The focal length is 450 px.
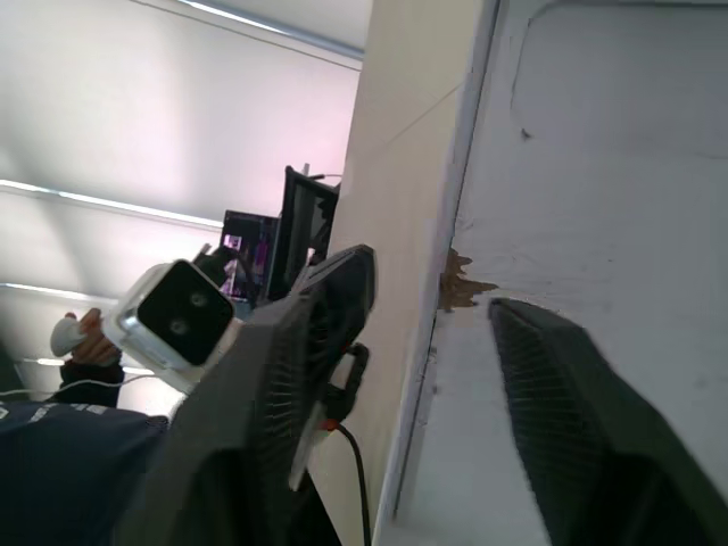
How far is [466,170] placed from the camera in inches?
5.91

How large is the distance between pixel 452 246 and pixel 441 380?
45 millimetres

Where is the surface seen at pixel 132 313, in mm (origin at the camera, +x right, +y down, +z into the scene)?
(-105, 19, 207)

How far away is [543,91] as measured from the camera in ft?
0.486

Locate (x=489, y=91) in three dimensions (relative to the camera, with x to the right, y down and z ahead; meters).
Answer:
(0.044, -0.060, 0.149)

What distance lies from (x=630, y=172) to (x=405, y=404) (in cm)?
10.3

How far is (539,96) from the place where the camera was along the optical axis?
0.148 m

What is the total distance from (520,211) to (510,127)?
0.092 ft

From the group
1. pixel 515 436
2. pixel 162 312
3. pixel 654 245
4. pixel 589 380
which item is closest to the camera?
pixel 589 380

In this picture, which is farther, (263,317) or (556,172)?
(556,172)

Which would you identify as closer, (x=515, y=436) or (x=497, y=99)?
(x=515, y=436)

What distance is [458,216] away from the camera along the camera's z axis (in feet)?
0.491

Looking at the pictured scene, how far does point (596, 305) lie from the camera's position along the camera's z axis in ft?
0.467

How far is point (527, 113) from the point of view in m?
0.149

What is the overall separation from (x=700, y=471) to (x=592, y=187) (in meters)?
0.104

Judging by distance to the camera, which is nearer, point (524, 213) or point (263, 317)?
point (263, 317)

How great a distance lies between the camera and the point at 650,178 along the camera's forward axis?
13.6cm

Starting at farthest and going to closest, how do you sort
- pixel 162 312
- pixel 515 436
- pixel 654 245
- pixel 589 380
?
pixel 162 312
pixel 654 245
pixel 515 436
pixel 589 380

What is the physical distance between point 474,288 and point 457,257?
12 millimetres

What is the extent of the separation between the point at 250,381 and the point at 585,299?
0.119m

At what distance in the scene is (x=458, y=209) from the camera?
0.150m

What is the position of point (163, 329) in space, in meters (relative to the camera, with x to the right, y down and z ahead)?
(-0.093, 0.027, 0.213)

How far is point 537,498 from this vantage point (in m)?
0.082
